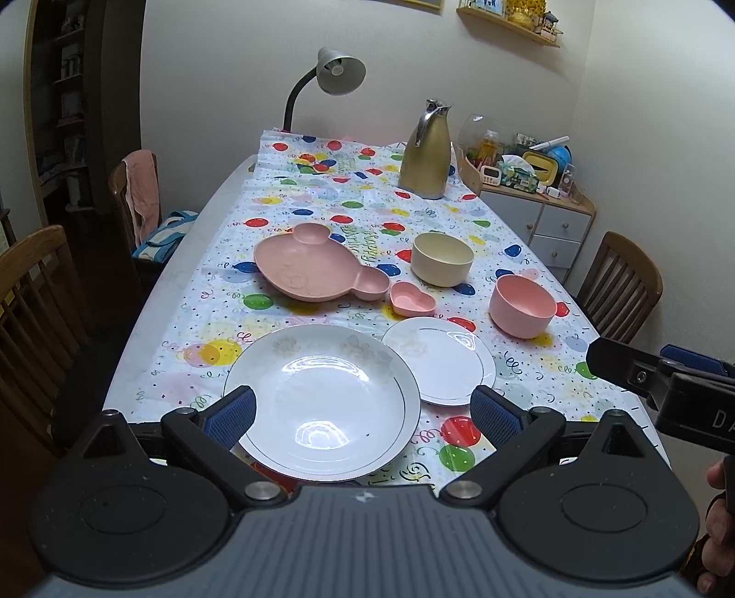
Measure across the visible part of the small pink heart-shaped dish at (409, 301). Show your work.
Physical span: about 6.7 cm
Edges: (390, 299), (434, 299)
Span in pixels = 434 - 390 = 44 px
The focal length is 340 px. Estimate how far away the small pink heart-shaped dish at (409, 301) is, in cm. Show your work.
Depth = focal length * physical span / span in pixels = 340 * 6.7 / 44 = 51.8 cm
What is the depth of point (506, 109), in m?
1.169
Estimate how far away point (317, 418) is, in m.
0.334
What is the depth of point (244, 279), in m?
0.519
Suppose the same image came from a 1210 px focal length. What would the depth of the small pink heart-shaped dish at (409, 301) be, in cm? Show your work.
Depth = focal length * physical span / span in pixels = 1210 * 6.7 / 44 = 184.2 cm
